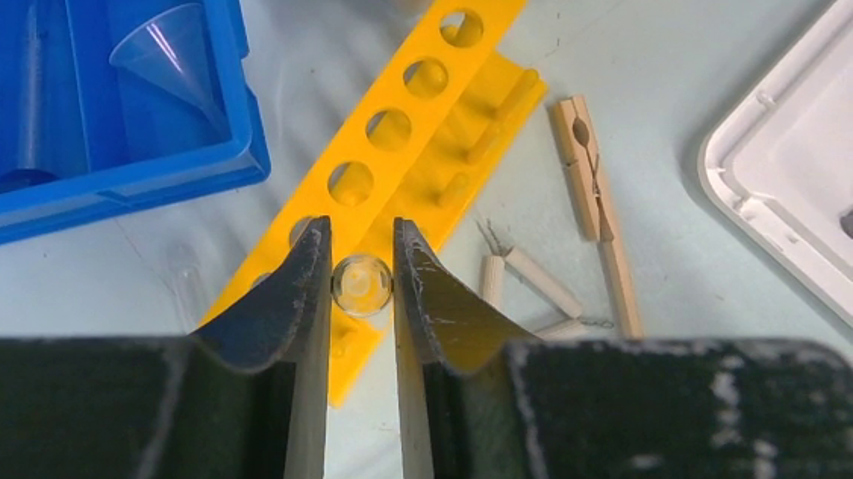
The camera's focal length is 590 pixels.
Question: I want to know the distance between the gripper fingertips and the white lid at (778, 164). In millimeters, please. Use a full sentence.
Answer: Measured from the fingertips, the white lid at (778, 164) is 334 millimeters away.

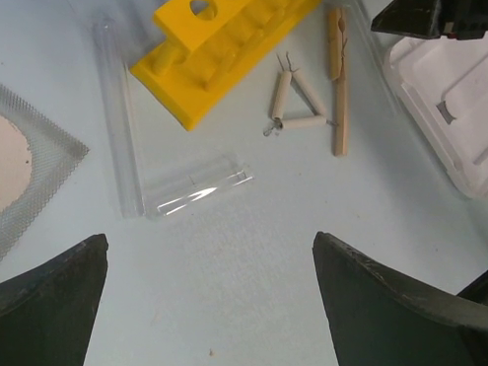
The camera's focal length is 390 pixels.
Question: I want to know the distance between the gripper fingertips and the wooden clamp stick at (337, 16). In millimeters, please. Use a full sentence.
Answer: Measured from the fingertips, the wooden clamp stick is 382 millimeters away.

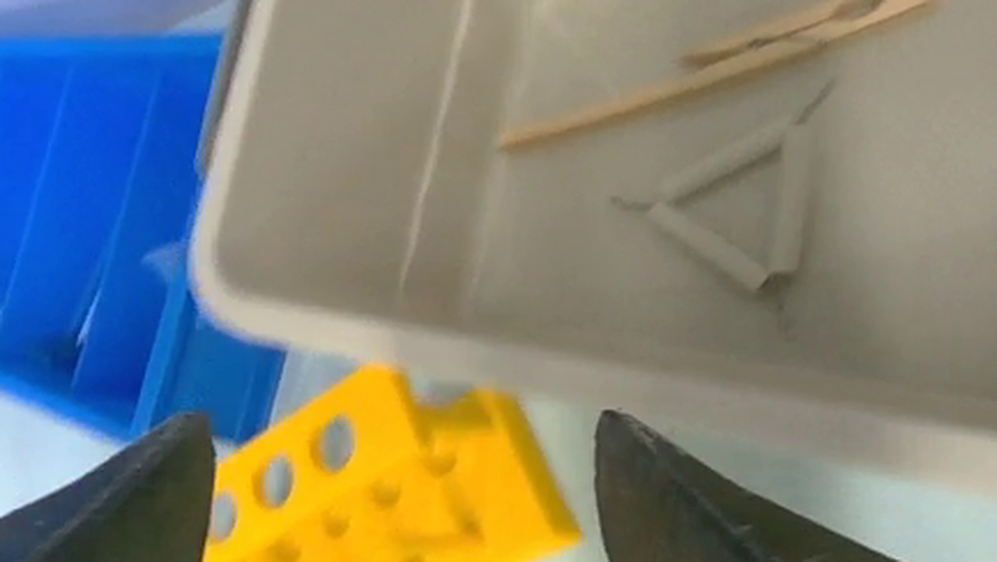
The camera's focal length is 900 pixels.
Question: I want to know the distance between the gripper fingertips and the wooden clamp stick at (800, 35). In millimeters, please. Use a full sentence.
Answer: Measured from the fingertips, the wooden clamp stick is 282 millimeters away.

